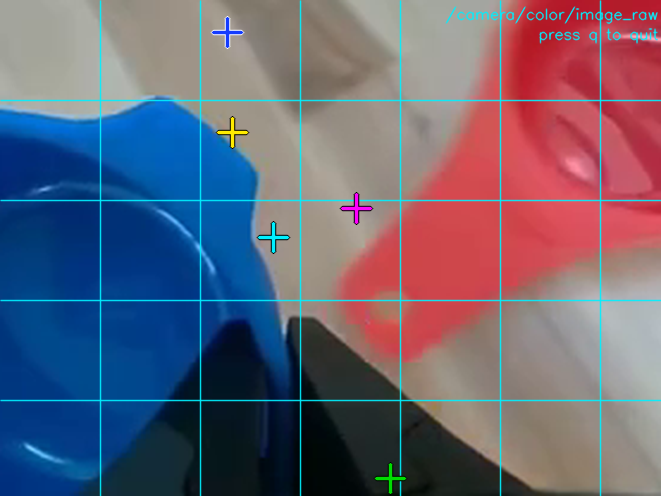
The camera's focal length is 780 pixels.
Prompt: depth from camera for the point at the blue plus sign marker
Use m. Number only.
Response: 0.27

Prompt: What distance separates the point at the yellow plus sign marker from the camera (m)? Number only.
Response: 0.27

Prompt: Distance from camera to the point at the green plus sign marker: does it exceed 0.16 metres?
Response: Nope

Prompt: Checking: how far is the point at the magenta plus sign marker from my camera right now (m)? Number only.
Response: 0.26

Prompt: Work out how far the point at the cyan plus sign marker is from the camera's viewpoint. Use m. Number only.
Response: 0.26

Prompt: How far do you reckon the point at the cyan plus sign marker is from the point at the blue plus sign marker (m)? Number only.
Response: 0.08

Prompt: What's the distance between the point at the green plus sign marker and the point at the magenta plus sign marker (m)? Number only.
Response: 0.20

